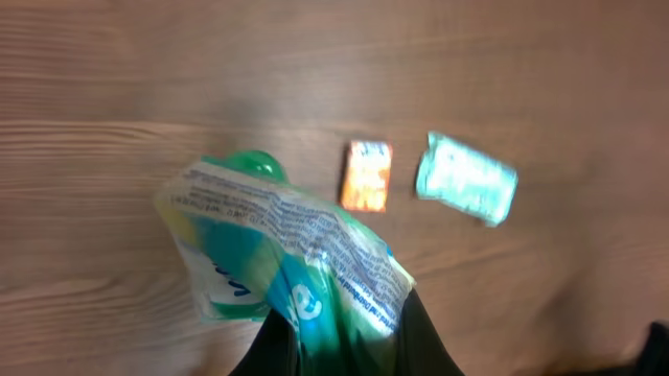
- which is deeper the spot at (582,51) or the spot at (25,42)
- I think the spot at (582,51).
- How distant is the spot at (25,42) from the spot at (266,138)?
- Somewhere around 23.9 cm.
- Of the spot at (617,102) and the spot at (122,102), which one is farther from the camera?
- The spot at (617,102), it's more distant.
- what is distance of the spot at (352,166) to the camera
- 37.4 cm, roughly.
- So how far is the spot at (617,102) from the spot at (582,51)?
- About 9.4 cm, straight-line.
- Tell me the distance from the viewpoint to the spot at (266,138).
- Depth: 37.8 cm.
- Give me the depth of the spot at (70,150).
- The spot at (70,150) sits about 33.5 cm away.
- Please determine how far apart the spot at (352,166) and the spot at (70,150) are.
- My estimate is 28.6 cm.
